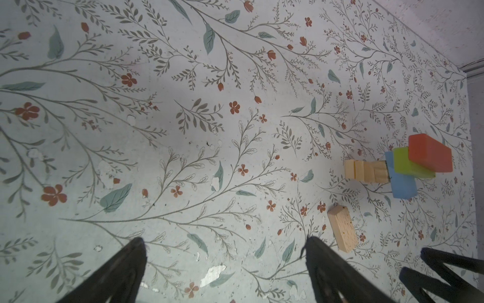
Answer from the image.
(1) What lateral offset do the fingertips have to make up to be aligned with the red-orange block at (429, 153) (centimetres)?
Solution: right: 23.2 cm
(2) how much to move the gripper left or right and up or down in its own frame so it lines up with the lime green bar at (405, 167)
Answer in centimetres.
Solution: right: 22.2 cm, down: 2.6 cm
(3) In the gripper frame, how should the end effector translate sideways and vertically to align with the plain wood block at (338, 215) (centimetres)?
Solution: right: 17.1 cm, down: 11.3 cm
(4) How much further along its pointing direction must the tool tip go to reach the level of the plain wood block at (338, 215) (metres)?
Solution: 0.127 m
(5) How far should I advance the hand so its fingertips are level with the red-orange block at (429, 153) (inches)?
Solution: 4.3 in
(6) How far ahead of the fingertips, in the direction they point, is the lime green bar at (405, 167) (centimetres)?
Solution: 11.5 cm
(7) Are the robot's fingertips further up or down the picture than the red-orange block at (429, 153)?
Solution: down
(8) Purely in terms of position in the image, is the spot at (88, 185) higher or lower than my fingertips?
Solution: higher
